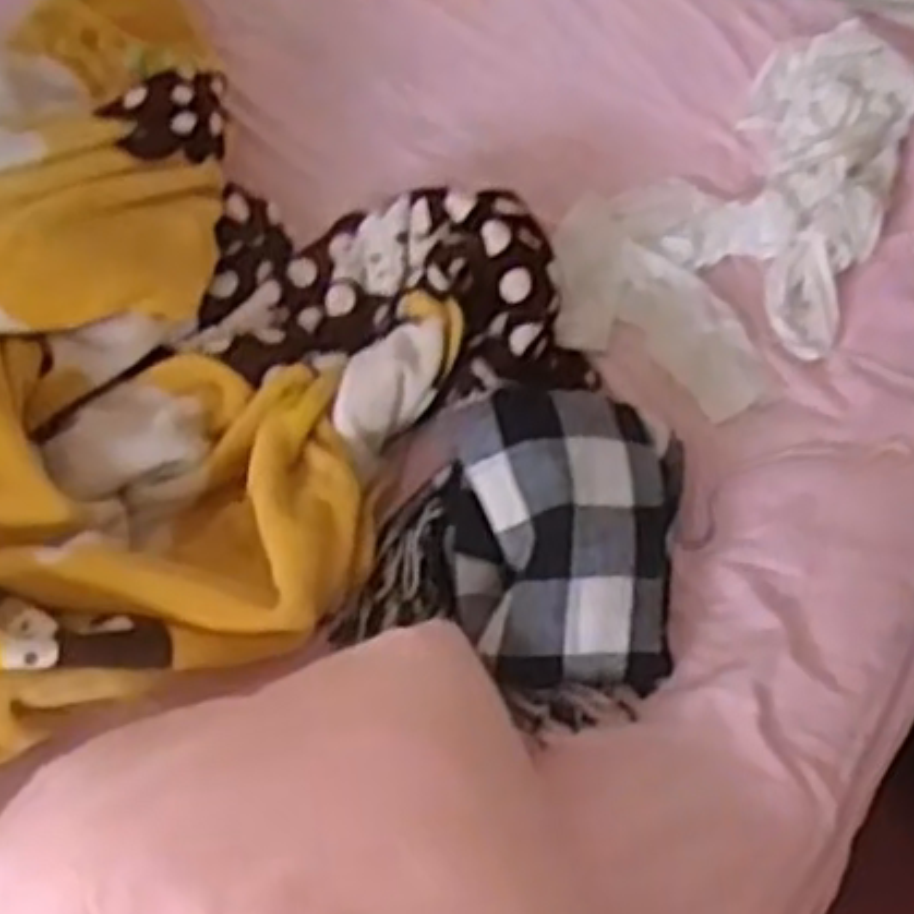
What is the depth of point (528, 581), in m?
0.943
